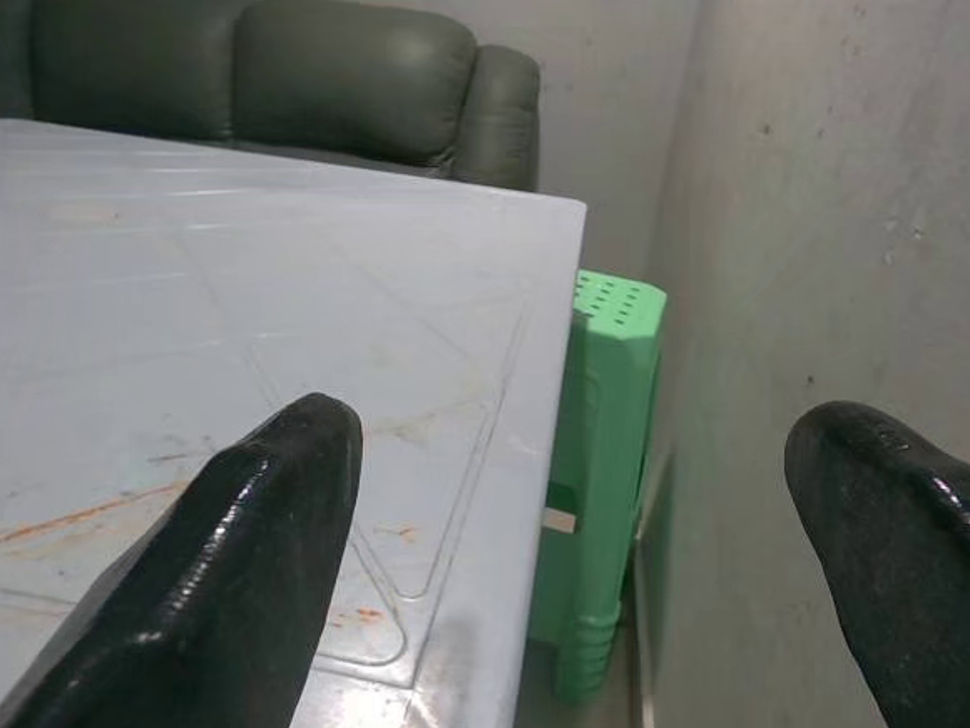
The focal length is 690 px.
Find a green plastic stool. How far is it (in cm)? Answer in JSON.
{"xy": [599, 469], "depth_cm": 94.2}
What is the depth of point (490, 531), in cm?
24.2
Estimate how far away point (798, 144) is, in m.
0.73
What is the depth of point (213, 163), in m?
0.81
